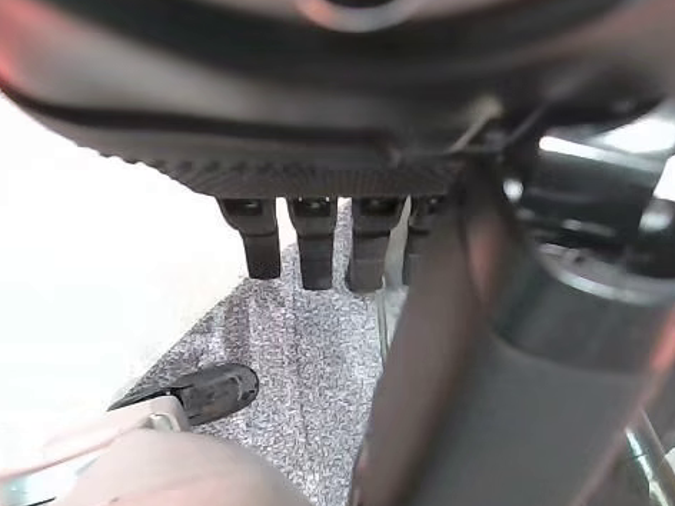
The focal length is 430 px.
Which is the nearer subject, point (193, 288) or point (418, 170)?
point (418, 170)

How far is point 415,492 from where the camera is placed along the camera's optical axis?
0.062 meters

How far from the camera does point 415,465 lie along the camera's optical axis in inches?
2.37

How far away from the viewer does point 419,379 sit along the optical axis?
59mm

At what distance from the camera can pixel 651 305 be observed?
0.046 m

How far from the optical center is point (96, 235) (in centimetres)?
61.0

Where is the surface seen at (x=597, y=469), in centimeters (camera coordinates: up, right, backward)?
(-3.0, 3.6, -5.7)

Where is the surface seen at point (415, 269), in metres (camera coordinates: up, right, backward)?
(-0.003, 0.012, -0.067)

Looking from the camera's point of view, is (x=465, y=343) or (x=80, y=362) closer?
(x=465, y=343)

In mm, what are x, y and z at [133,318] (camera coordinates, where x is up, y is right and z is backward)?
(-91, -277, -589)

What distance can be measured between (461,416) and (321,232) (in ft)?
0.347

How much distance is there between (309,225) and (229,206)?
2.6cm

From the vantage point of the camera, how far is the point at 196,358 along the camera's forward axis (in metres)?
0.591

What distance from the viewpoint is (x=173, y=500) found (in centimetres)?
11.0

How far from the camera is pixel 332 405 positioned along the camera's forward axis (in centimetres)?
61.0

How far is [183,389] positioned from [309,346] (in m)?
0.182

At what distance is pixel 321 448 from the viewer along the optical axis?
58.7 centimetres

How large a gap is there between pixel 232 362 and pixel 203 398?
0.066 m

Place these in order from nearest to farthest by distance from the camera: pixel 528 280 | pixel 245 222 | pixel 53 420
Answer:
pixel 528 280 < pixel 245 222 < pixel 53 420

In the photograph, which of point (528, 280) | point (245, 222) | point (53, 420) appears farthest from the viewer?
point (53, 420)

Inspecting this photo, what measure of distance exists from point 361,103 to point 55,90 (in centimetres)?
3.7
